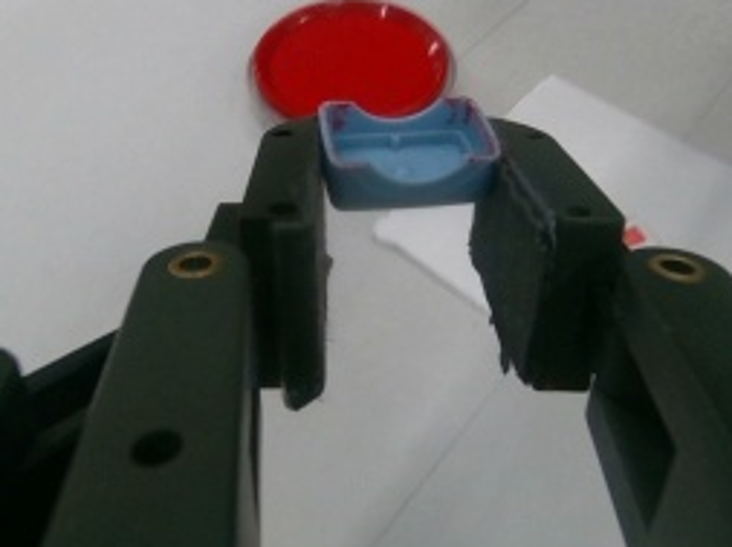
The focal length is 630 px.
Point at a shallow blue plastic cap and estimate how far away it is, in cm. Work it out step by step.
Position in the image: (415, 160)
Edge pixels: (326, 155), (499, 151)
Size in pixels = √((499 − 326)² + (155 − 151)²) = 173 px
Physical size ≈ 2.3 cm
Distance = focal length × physical size / size in pixels = 630 × 2.3 / 173 = 8.4 cm
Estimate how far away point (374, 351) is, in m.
0.19
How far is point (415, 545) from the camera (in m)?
0.16
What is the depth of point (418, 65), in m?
0.24
